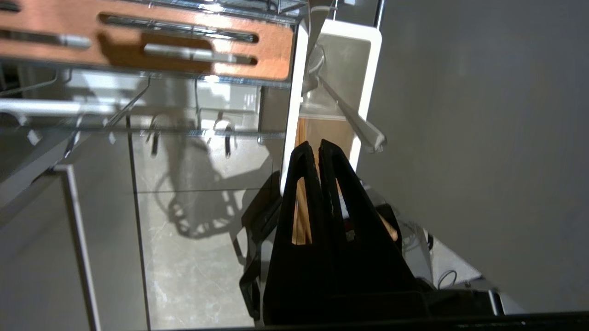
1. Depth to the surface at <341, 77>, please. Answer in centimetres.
The surface at <341, 77> lies at roughly 31.7 cm from the camera.
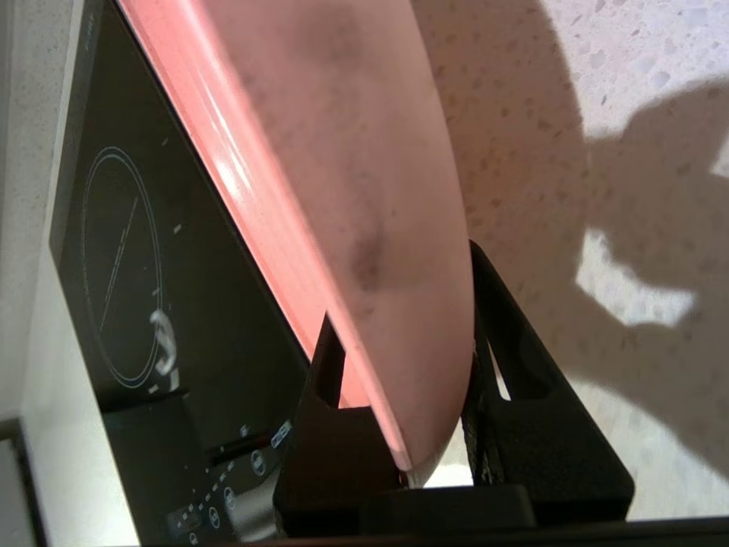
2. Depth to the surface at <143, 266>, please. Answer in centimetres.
The surface at <143, 266> lies at roughly 33.8 cm from the camera.
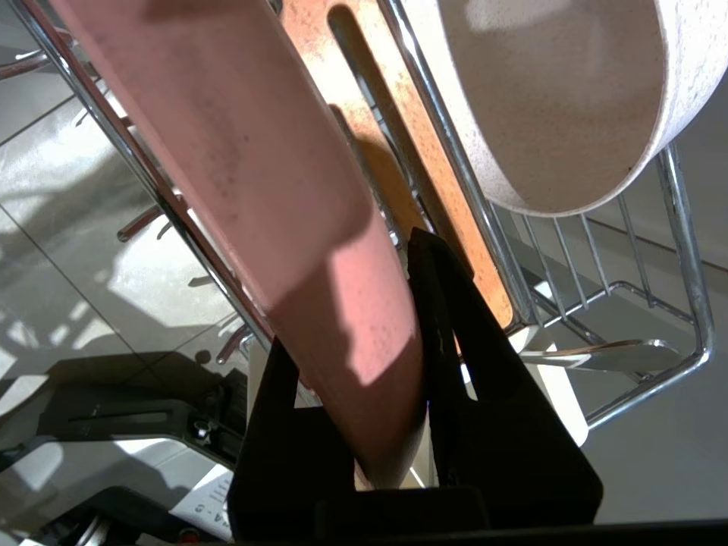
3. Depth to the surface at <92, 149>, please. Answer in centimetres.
The surface at <92, 149> lies at roughly 66.8 cm from the camera.
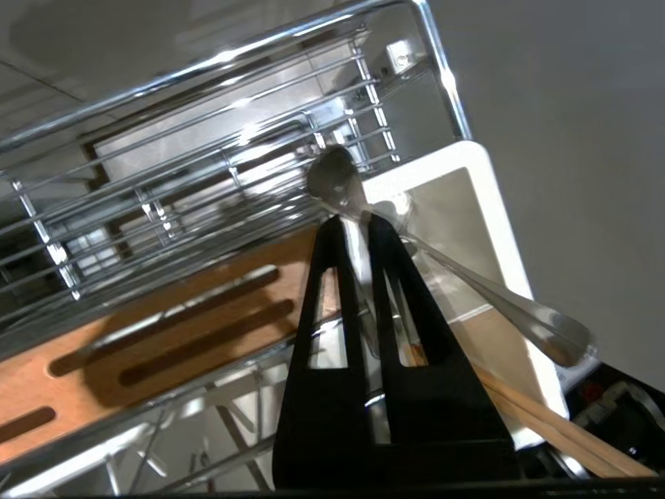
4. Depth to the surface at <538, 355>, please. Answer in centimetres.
The surface at <538, 355> lies at roughly 23.7 cm from the camera.
